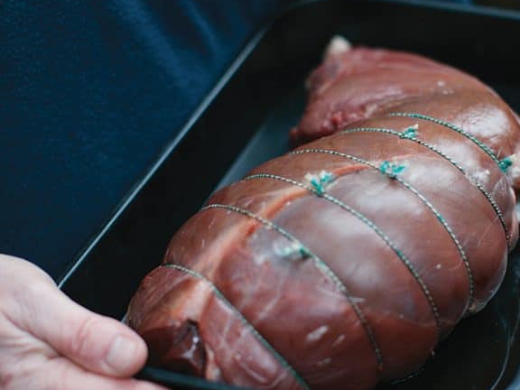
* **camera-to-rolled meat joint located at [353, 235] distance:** 737 millimeters
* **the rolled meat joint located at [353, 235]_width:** 133 millimeters
